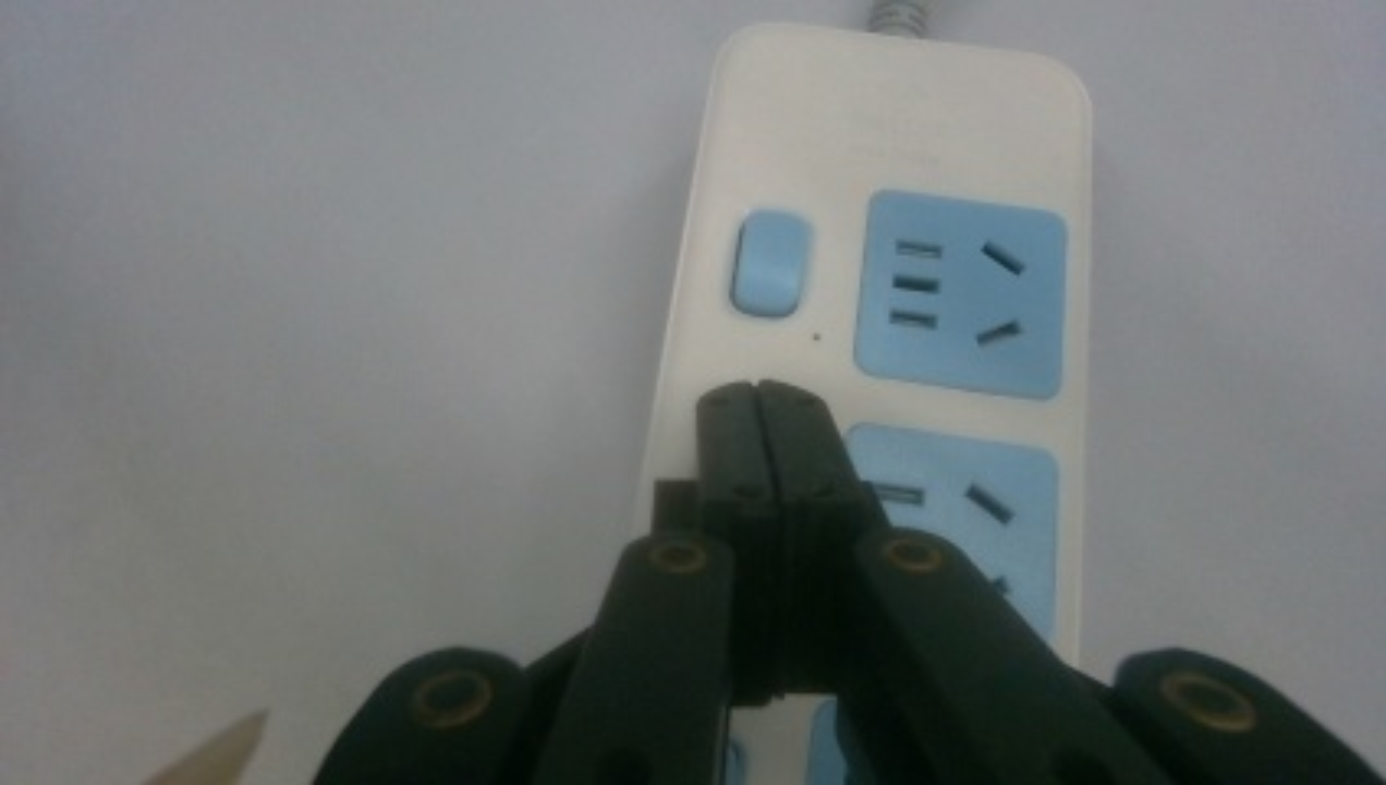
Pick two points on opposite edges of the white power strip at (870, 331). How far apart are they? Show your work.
Actual span ≈ 6.9 cm
Edge pixels: (675, 303), (1083, 362)
Span in the image = √((1083 - 675)² + (362 - 303)²) = 412 px
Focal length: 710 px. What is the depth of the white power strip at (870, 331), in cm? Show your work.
Depth = focal length × actual span / span in the image = 710 × 6.9 / 412 = 11.9 cm
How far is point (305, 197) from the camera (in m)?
0.160
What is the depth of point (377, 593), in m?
0.139
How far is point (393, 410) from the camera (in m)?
0.148
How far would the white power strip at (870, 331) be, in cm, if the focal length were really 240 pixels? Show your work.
Depth = focal length × actual span / span in the image = 240 × 6.9 / 412 = 4.0 cm
